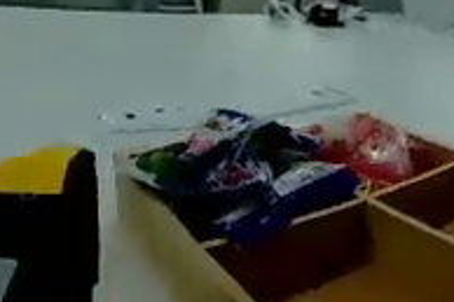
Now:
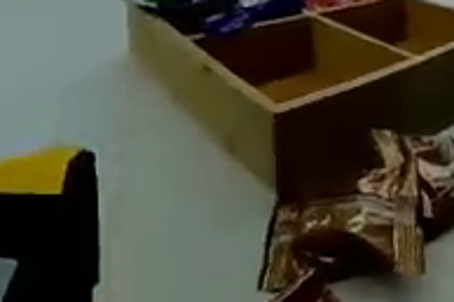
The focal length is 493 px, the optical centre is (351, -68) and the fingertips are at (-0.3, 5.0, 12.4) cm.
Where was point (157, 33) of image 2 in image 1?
[159, 224]
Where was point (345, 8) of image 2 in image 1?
[405, 185]
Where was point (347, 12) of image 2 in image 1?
[409, 190]
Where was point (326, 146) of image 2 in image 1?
out of view
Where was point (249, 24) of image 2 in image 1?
[285, 221]
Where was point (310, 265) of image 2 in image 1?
out of view
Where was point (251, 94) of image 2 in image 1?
out of view
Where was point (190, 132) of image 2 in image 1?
out of view
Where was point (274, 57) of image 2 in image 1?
[318, 257]
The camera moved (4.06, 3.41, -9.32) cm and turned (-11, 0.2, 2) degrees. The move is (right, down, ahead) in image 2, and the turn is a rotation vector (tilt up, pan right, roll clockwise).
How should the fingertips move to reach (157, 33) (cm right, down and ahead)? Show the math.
In image 1: (159, 224)
Lens distortion: too large to triangulate
Depth ≈ 30.6 cm
Right of the camera ≈ -12.9 cm
Down from the camera ≈ 6.7 cm
Offset = (right, down, depth) - fingertips = (-12.9, 6.7, 30.6) - (-0.3, 5.0, 12.4) = (-12.6, 1.7, 18.2) cm
Between the fingers? no
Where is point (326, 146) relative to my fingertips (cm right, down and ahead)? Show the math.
In image 1: out of view, so can't triangulate
Depth ≈ 22.9 cm
Right of the camera ≈ -1.3 cm
Down from the camera ≈ 10.6 cm
Offset = (right, down, depth) - fingertips = (-1.3, 10.6, 22.9) - (-0.3, 5.0, 12.4) = (-1.0, 5.6, 10.5) cm
Between the fingers? no
